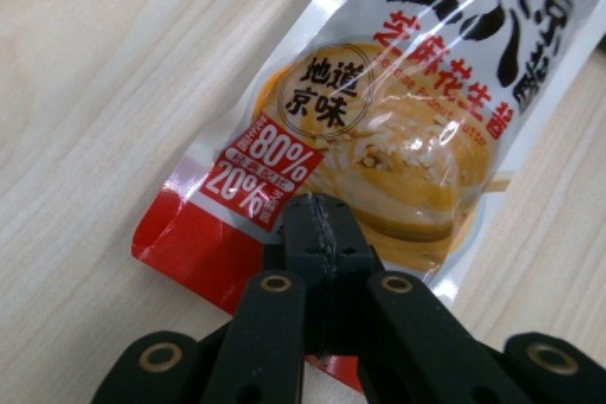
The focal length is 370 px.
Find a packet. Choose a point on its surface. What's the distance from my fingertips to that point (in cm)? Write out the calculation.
Where the fingertips would meet: at (312, 226), depth: about 11.4 cm
Packet: at (381, 113), depth: about 10.9 cm
Ahead = object depth - fingertip depth = 10.9 - 11.4 = -0.5 cm
Right of the fingertips: about 2.0 cm
Down from the fingertips: about -3.4 cm
Distance = sqrt(ahead^2 + right^2 + down^2) = sqrt((-0.5)^2 + 2.0^2 + (-3.4)^2) = 4.0 cm
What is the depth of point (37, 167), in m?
0.105
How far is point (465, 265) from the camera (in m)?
0.121
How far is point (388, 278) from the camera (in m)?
0.071
